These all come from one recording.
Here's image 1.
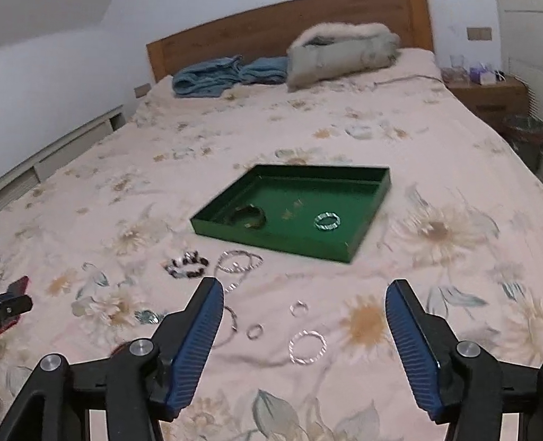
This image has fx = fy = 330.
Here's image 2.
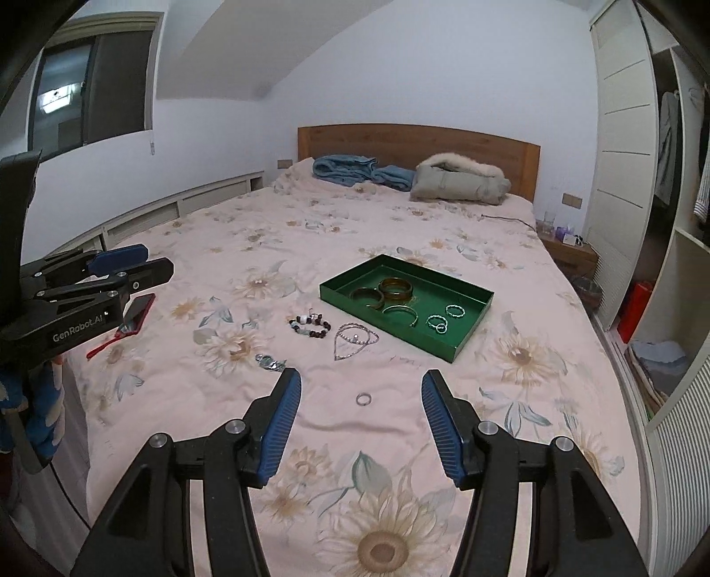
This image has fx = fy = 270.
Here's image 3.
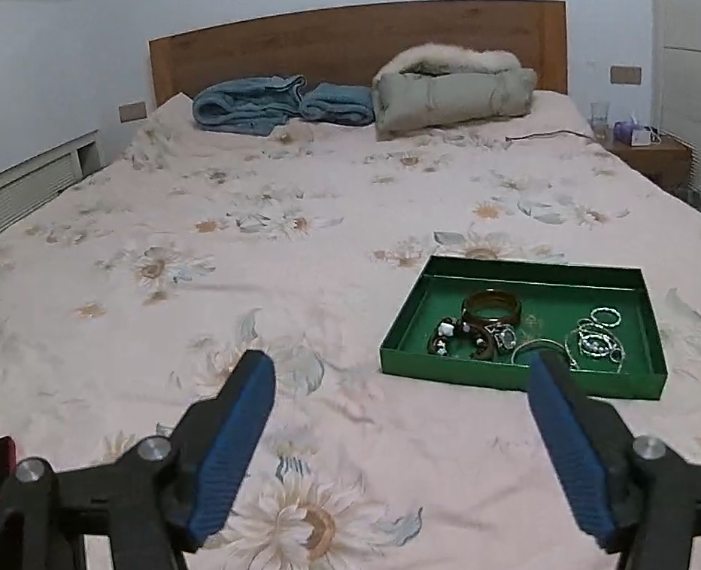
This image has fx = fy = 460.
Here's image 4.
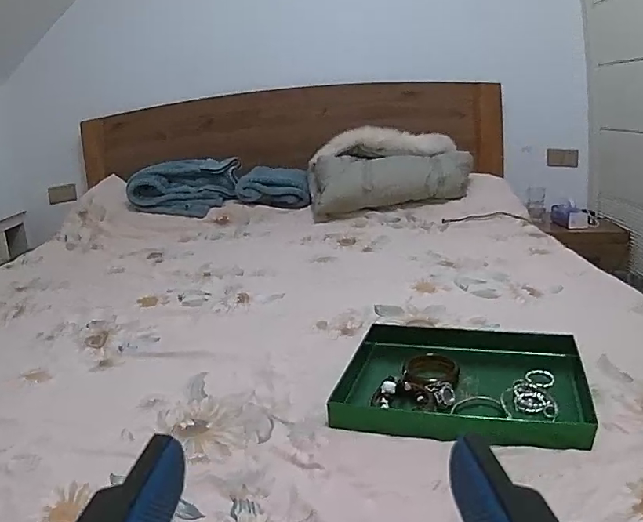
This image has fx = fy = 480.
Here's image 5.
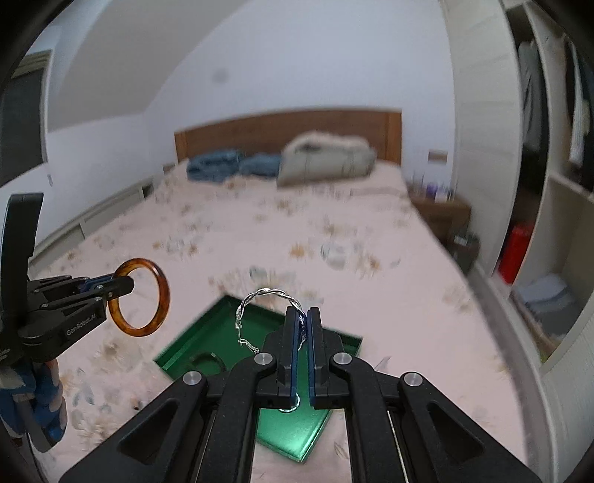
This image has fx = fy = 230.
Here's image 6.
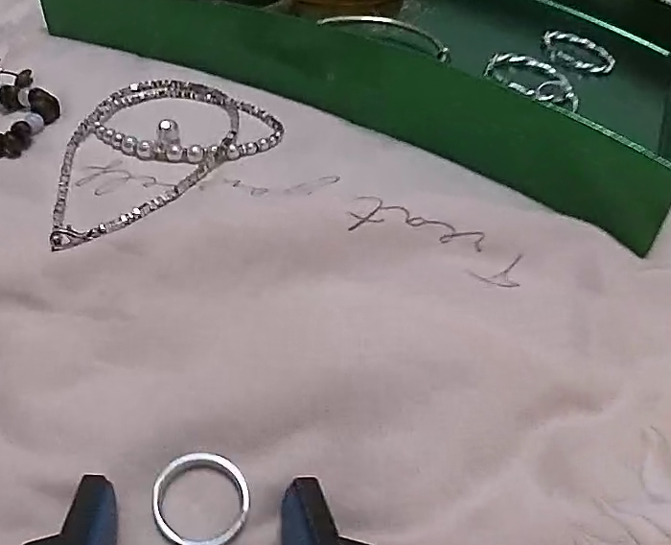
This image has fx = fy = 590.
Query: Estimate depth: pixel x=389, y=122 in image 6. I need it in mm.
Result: Pixel x=389, y=122 in image 6 has a depth from the camera of 202 millimeters.
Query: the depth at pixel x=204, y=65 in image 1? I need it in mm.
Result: The distance between the lens and pixel x=204, y=65 in image 1 is 1693 millimeters.
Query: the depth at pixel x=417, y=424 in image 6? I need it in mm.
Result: Pixel x=417, y=424 in image 6 has a depth from the camera of 124 millimeters.
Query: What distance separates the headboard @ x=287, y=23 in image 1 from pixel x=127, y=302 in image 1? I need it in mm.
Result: The 3D distance between the headboard @ x=287, y=23 in image 1 and pixel x=127, y=302 in image 1 comes to 1819 millimeters.
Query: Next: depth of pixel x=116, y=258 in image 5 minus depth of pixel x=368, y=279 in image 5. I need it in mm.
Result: From the viewpoint, pixel x=116, y=258 in image 5 is farther than pixel x=368, y=279 in image 5 by approximately 170 millimeters.
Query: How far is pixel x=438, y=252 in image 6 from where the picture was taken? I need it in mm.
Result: Pixel x=438, y=252 in image 6 sits 160 millimeters from the camera.
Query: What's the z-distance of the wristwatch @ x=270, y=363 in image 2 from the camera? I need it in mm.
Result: From where the picture was taken, the wristwatch @ x=270, y=363 in image 2 is about 403 millimeters away.
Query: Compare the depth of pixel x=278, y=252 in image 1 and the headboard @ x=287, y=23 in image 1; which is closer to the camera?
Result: Weighing pixel x=278, y=252 in image 1 against the headboard @ x=287, y=23 in image 1 for camera distance, the nearer is pixel x=278, y=252 in image 1.
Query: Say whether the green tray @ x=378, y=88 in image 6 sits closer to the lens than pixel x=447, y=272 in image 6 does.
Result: no
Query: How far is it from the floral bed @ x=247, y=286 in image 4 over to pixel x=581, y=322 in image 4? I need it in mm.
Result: Going straight from the floral bed @ x=247, y=286 in image 4 to pixel x=581, y=322 in image 4 covers 664 millimeters.
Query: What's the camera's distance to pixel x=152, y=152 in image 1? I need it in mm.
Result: The depth of pixel x=152, y=152 in image 1 is 1158 millimeters.
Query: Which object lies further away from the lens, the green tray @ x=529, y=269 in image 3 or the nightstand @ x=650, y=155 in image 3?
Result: For the green tray @ x=529, y=269 in image 3 versus the nightstand @ x=650, y=155 in image 3, the deeper object is the nightstand.
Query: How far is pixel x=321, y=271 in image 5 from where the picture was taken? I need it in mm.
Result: The distance from the camera to pixel x=321, y=271 in image 5 comes out to 571 millimeters.
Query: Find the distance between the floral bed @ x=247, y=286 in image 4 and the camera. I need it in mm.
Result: Looking through the camera, the floral bed @ x=247, y=286 in image 4 is about 1015 millimeters away.
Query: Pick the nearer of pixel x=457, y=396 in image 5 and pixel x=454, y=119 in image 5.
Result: Out of pixel x=457, y=396 in image 5 and pixel x=454, y=119 in image 5, closest to the camera is pixel x=457, y=396 in image 5.
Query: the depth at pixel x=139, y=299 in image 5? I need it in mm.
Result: The estimated depth of pixel x=139, y=299 in image 5 from the camera is 490 millimeters.
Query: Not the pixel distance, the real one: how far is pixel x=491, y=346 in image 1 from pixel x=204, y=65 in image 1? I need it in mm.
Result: Between pixel x=491, y=346 in image 1 and pixel x=204, y=65 in image 1, the distance is 1861 millimeters.
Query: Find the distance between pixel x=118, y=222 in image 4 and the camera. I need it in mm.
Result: From where the picture was taken, pixel x=118, y=222 in image 4 is about 1664 millimeters away.
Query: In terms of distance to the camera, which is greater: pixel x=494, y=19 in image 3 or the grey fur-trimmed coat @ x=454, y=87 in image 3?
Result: Comparing how far pixel x=494, y=19 in image 3 and the grey fur-trimmed coat @ x=454, y=87 in image 3 are from the camera, the farther is pixel x=494, y=19 in image 3.
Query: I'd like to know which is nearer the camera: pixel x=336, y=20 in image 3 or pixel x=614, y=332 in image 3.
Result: Comparing how far pixel x=336, y=20 in image 3 and pixel x=614, y=332 in image 3 are from the camera, the nearer is pixel x=614, y=332 in image 3.
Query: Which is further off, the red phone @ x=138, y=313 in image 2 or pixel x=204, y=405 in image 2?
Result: Measured from the camera, the farther of the red phone @ x=138, y=313 in image 2 and pixel x=204, y=405 in image 2 is the red phone @ x=138, y=313 in image 2.
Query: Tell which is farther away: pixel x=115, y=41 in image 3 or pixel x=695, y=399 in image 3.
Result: From the camera's viewpoint, the farther of pixel x=115, y=41 in image 3 and pixel x=695, y=399 in image 3 is pixel x=115, y=41 in image 3.
